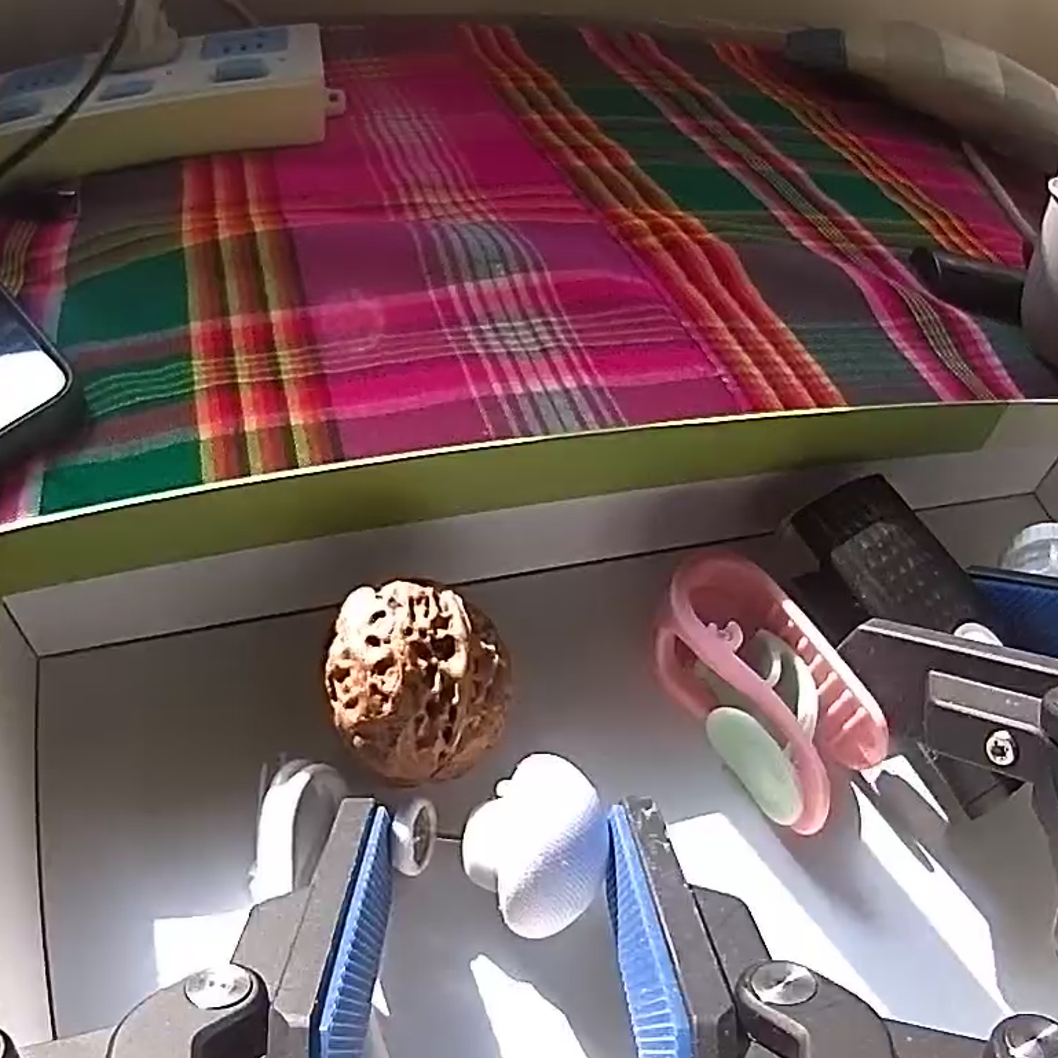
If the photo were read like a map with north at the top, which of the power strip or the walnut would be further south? the walnut
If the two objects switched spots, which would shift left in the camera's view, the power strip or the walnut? the walnut
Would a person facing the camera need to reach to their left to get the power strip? no
